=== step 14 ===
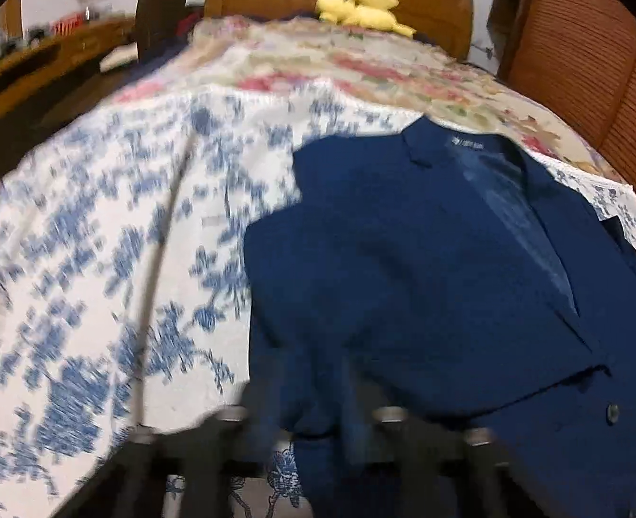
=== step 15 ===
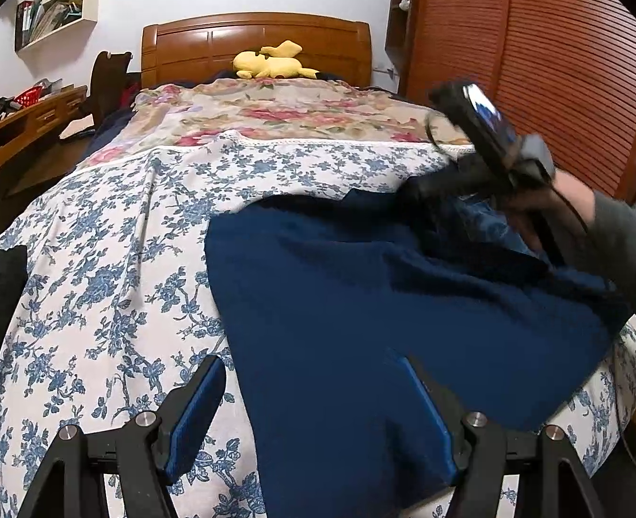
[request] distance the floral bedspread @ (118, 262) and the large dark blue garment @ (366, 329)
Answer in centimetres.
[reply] Around 26.7 centimeters.
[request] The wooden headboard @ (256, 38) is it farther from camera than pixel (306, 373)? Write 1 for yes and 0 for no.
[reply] 1
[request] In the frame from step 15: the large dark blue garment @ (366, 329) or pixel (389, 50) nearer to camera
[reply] The large dark blue garment @ (366, 329), I think.
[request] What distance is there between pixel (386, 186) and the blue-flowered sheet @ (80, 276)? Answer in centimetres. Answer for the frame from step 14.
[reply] Looks like 23.3 centimeters.
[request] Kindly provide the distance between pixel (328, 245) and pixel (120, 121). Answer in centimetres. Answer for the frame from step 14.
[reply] About 36.4 centimeters.
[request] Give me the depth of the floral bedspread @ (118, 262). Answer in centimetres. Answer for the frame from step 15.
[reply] Depth: 27.2 centimeters.
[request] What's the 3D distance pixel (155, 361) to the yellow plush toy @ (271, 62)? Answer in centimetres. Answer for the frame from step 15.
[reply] I'd say 157.4 centimeters.
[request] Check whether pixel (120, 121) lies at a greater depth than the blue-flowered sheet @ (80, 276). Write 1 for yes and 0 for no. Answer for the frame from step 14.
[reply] 1
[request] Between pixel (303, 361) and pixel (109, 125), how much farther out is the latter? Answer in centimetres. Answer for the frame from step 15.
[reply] About 63.3 centimeters further away.
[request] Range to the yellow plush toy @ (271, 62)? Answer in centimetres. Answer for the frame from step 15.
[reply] Approximately 128.9 centimeters.
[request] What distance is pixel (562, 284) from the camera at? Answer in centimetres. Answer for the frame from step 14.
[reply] It's roughly 18.8 centimeters from the lens.
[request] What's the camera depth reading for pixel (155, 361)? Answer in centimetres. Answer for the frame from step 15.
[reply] 18.5 centimeters or so.
